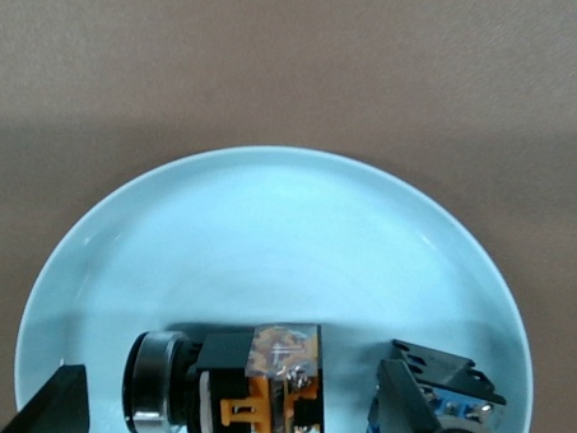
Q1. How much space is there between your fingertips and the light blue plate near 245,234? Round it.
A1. About 2 in.

